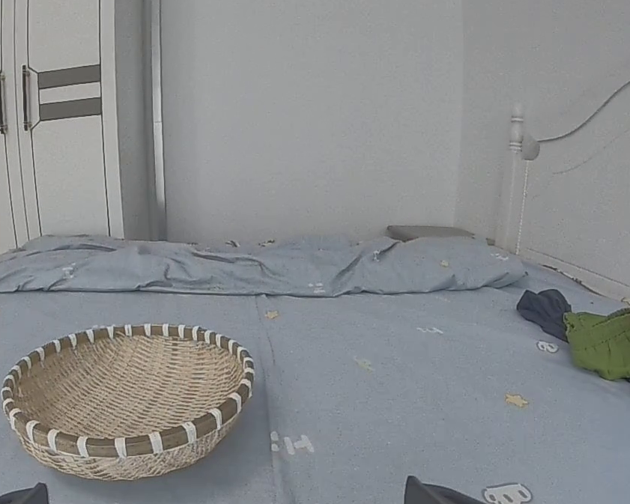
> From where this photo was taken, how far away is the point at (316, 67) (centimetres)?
183.3 centimetres.
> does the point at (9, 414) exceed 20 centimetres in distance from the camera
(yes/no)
Yes.
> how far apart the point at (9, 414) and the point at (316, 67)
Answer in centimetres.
191.2 centimetres.
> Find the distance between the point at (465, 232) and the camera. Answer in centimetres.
202.8 centimetres.
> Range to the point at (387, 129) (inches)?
77.4 inches.
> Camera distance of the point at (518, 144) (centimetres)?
151.1 centimetres.
